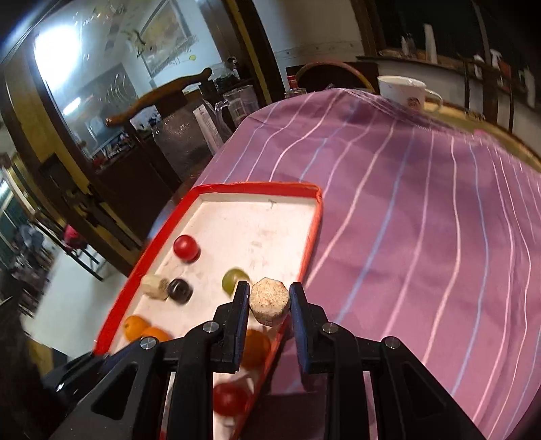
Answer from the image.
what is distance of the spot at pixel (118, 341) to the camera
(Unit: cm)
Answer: 19.3 centimetres, roughly.
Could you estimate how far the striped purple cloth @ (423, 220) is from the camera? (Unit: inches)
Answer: Estimated at 7.1 inches.
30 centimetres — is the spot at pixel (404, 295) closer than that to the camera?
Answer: Yes.
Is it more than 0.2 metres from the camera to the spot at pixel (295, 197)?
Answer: Yes.
